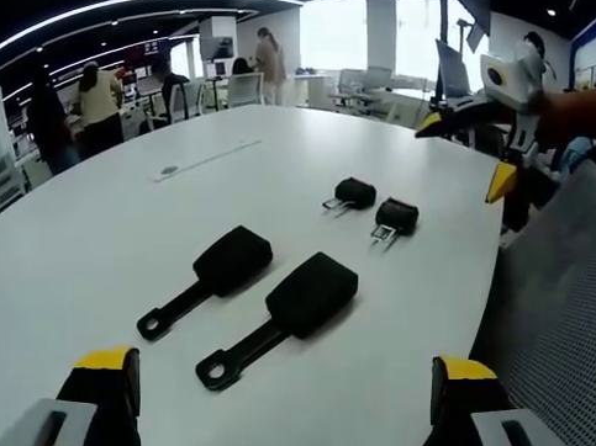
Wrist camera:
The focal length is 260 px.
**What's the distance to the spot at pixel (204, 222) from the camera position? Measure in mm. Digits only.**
344

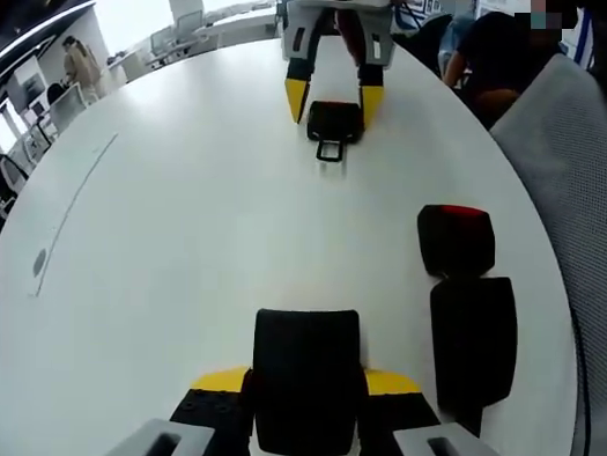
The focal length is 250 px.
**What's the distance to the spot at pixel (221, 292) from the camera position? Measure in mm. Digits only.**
152

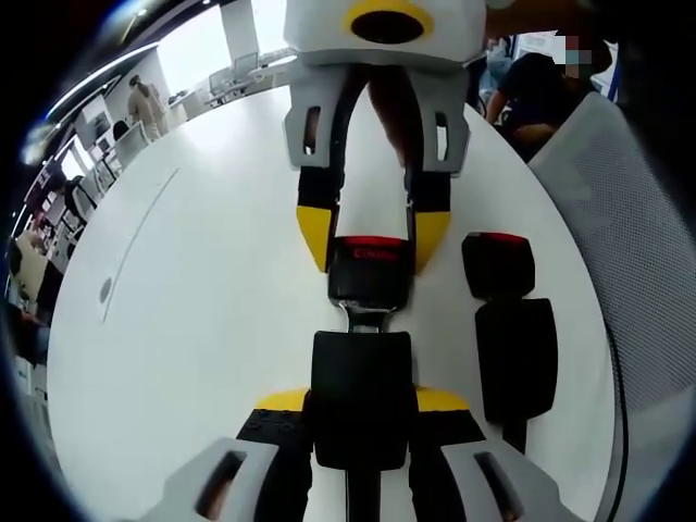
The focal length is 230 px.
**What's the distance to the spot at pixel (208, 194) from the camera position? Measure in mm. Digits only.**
227

